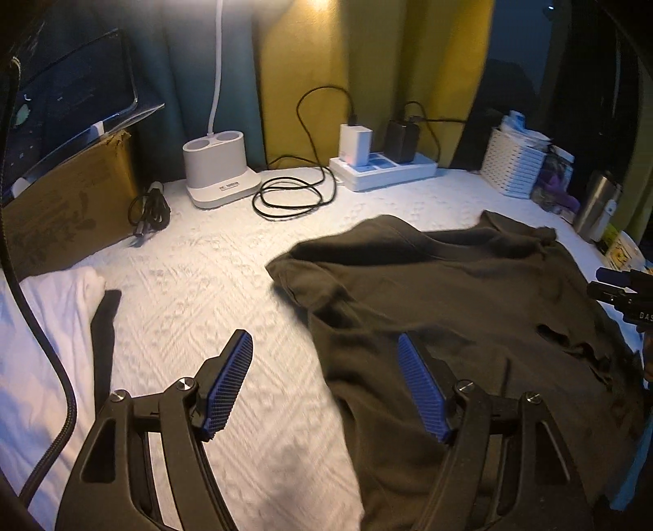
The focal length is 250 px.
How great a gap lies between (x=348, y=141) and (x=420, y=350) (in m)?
0.322

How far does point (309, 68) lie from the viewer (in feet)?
0.830

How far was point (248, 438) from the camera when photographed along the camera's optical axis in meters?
0.131

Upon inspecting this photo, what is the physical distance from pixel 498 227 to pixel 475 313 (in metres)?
0.155

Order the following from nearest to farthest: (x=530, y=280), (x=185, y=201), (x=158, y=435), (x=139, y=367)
(x=158, y=435)
(x=139, y=367)
(x=530, y=280)
(x=185, y=201)

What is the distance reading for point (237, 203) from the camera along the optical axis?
308mm

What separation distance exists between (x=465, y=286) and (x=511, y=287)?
67 mm

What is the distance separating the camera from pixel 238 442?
0.128 m

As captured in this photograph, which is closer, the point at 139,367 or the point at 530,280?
the point at 139,367

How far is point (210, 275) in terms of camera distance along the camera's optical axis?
22.1 centimetres

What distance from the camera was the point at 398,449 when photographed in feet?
0.383

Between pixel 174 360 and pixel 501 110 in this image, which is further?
pixel 501 110

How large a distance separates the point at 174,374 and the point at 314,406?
10.7 centimetres

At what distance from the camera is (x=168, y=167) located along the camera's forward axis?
31.9 cm

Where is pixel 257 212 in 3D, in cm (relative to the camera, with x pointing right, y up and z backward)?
(-8.1, 6.9, -29.0)

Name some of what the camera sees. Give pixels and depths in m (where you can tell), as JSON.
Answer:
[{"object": "cardboard box", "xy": [69, 204]}, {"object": "white textured cloth", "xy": [212, 270], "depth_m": 0.226}, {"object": "coiled black cable", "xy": [290, 196]}, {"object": "dark olive T-shirt", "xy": [469, 311], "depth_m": 0.205}]

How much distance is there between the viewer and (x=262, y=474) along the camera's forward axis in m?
0.115

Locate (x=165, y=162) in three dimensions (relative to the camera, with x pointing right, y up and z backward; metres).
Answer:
(-0.249, 0.167, -0.309)
